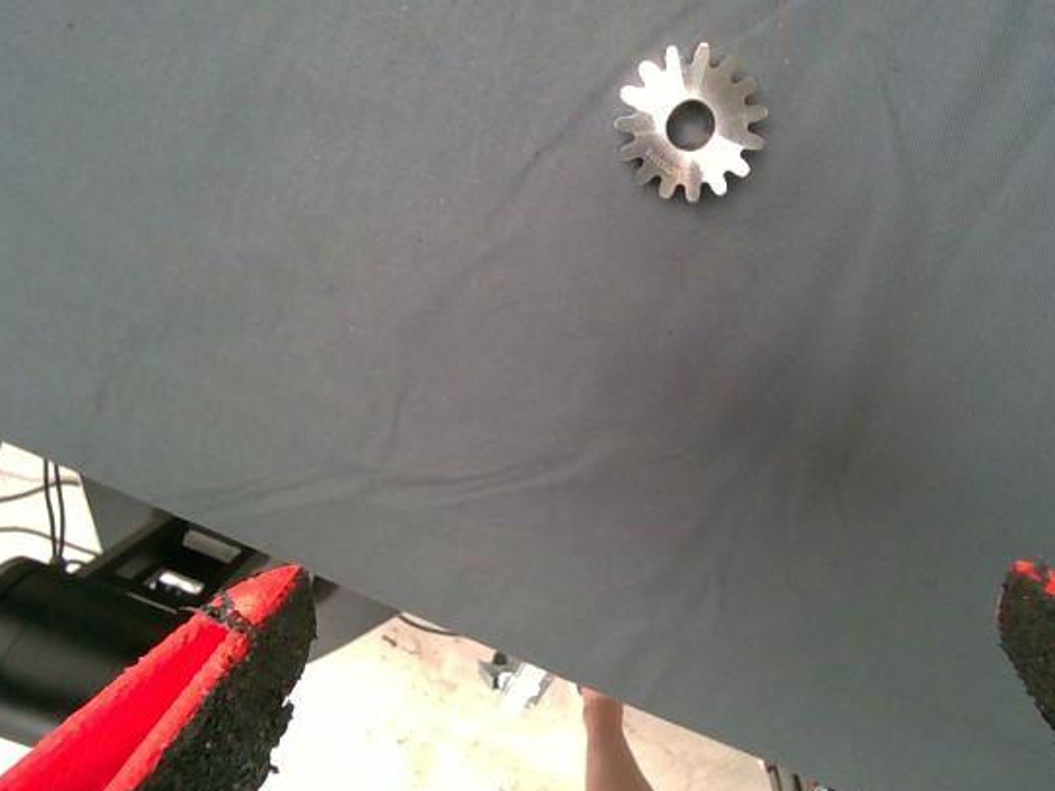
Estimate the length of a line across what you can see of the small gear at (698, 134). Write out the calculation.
True span ≈ 5.1 cm
Endpoints: (641, 65), (732, 174)
Span in the image = √((732 − 641)² + (174 − 65)²) = 142 px
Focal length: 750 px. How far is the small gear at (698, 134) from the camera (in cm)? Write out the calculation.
Depth = focal length × true span ÷ span in the image = 750 × 5.1 ÷ 142 = 26.9 cm
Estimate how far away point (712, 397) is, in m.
0.325
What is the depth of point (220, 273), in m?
0.301
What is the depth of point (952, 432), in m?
0.329
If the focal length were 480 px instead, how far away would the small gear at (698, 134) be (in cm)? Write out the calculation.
Depth = focal length × true span ÷ span in the image = 480 × 5.1 ÷ 142 = 17.2 cm
